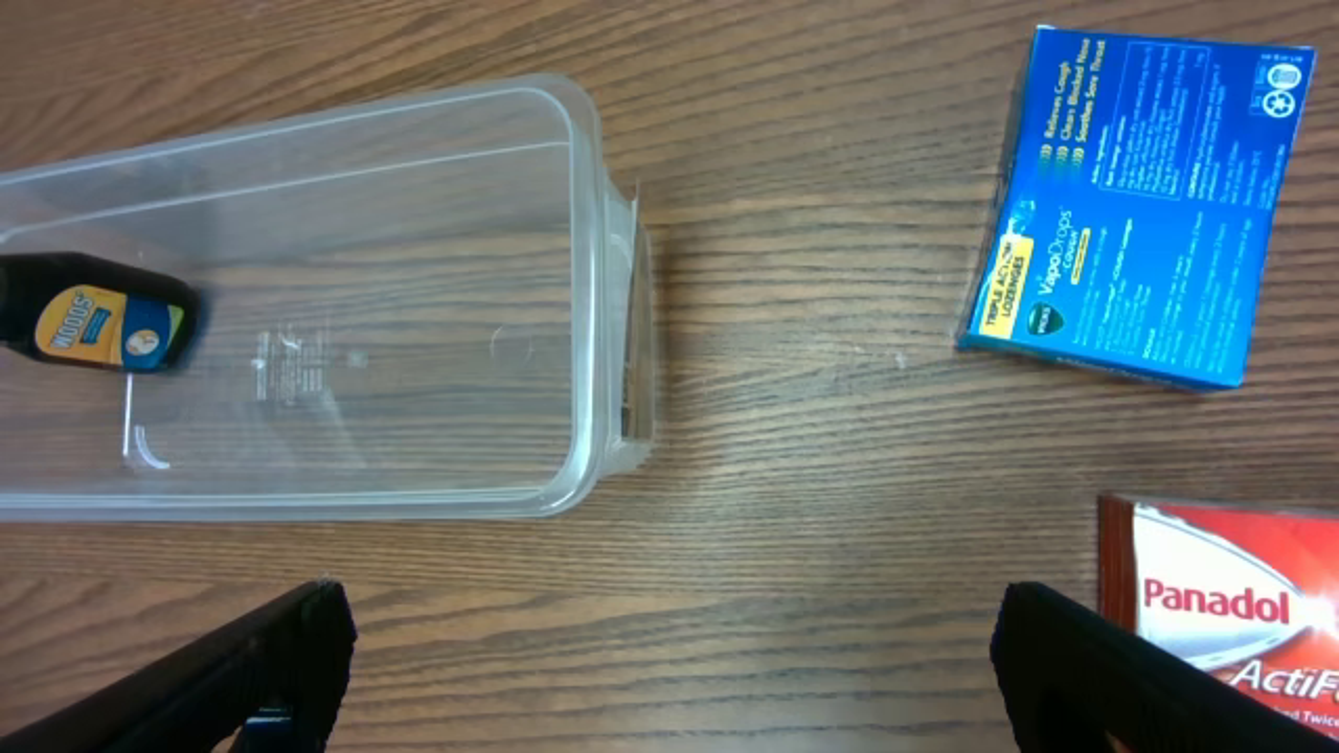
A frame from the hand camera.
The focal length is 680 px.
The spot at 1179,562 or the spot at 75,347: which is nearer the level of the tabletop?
The one that's lower is the spot at 1179,562.
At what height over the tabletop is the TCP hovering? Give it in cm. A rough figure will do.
The tool tip's height over the tabletop is 18 cm.
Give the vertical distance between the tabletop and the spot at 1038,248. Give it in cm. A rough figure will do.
The spot at 1038,248 is 3 cm above the tabletop.
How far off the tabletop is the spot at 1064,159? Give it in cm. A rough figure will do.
Measured up from the tabletop, the spot at 1064,159 is at 3 cm.
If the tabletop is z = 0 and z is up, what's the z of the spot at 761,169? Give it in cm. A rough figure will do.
Measured up from the tabletop, the spot at 761,169 is at 0 cm.
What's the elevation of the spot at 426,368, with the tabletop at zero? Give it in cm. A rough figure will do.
The spot at 426,368 is 0 cm above the tabletop.
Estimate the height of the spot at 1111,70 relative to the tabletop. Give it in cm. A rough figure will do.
The spot at 1111,70 is 3 cm above the tabletop.
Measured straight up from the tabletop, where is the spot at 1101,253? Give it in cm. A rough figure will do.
The spot at 1101,253 is 3 cm above the tabletop.
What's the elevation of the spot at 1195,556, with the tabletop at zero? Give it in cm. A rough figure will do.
Relative to the tabletop, the height of the spot at 1195,556 is 3 cm.
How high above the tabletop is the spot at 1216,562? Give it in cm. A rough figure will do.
Relative to the tabletop, the height of the spot at 1216,562 is 3 cm.
